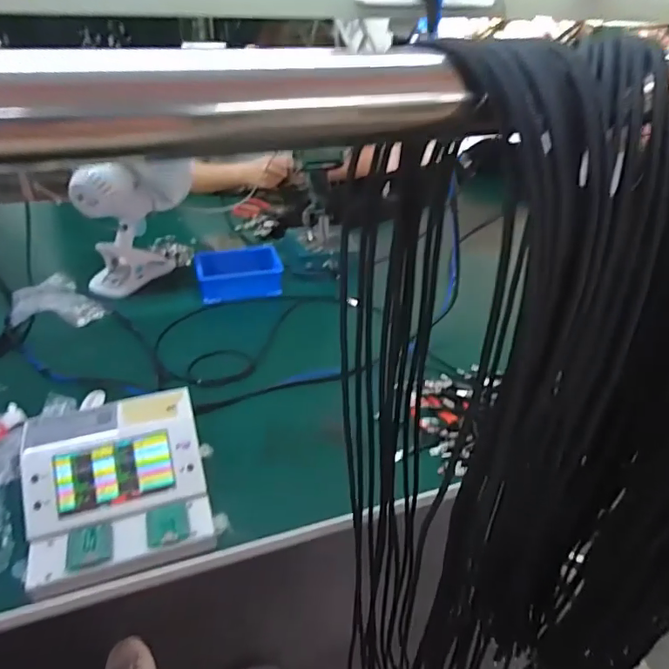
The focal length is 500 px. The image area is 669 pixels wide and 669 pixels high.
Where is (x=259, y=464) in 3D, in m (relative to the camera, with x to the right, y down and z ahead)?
(-0.095, 0.163, 0.626)

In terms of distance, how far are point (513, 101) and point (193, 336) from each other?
69.1 centimetres

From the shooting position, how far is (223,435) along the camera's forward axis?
64.2cm

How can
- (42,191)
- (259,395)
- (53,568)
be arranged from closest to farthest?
(53,568) → (259,395) → (42,191)

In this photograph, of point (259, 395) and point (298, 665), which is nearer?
point (259, 395)

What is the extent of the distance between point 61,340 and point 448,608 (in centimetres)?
66.8

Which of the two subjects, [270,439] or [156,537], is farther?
[270,439]

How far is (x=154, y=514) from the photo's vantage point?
51.2 cm

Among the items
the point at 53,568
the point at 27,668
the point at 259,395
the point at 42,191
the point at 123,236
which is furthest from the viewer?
the point at 42,191

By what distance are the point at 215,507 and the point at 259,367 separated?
0.794ft

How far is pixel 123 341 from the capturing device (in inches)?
30.79

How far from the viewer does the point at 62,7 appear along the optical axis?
0.534 m

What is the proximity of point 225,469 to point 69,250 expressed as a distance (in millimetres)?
1503

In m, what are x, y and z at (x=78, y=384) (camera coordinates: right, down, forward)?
(-0.338, 0.066, 0.660)

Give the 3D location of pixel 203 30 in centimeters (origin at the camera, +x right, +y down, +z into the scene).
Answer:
(-43.0, -99.8, 163.7)

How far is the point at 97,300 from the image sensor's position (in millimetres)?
851

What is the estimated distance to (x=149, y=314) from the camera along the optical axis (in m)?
0.852

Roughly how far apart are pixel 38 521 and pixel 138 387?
227 millimetres

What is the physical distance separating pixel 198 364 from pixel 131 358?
100 mm

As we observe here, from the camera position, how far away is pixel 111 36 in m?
1.458

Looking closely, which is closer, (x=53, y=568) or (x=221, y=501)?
(x=53, y=568)

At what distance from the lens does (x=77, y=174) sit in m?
0.755

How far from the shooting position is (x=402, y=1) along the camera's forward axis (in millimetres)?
558
